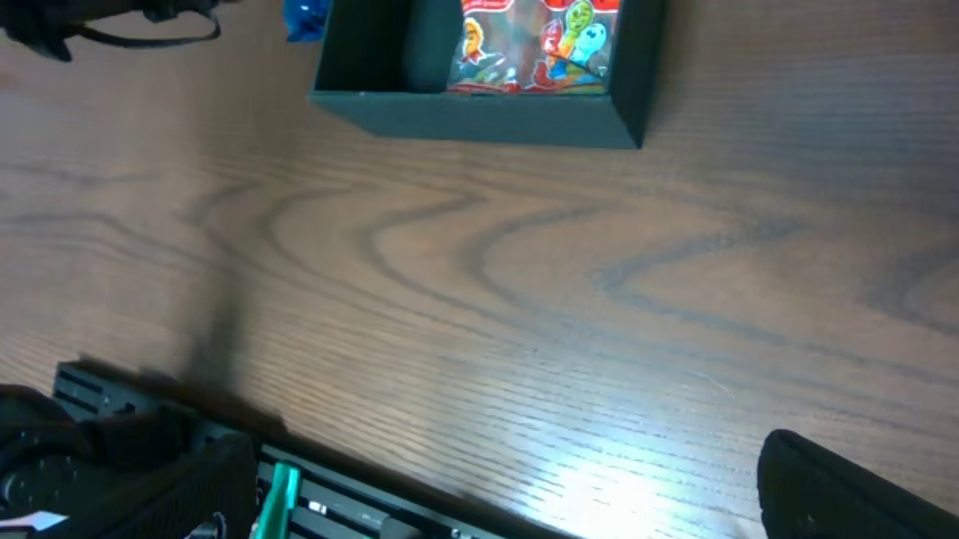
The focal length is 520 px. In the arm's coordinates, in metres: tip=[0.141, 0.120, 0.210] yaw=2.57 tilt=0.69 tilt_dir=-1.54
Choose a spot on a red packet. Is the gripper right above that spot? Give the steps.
Red packet: pixel (538, 42)
Going straight down, the gripper lands at: (665, 389)
Gap right in the image: about -0.067 m
Gap up in the image: about 0.217 m
Image right, in the arm's axes = (cos(yaw), sin(yaw)) = (cos(2.57), sin(2.57)) = (-0.841, 0.541)
Image up, in the arm's axes = (-sin(yaw), cos(yaw)) = (-0.541, -0.841)
Move = gap right * image right + gap up * image up = -0.067 * (-0.841, 0.541) + 0.217 * (-0.541, -0.841) = (-0.061, -0.219) m
New position = tip + move = (0.141, 0.120) + (-0.061, -0.219) = (0.080, -0.099) m
Length of the move = sqrt((-0.061)^2 + (-0.219)^2) = 0.227 m
Lined up (within 0.02 m)? 0.227 >= 0.02, so no
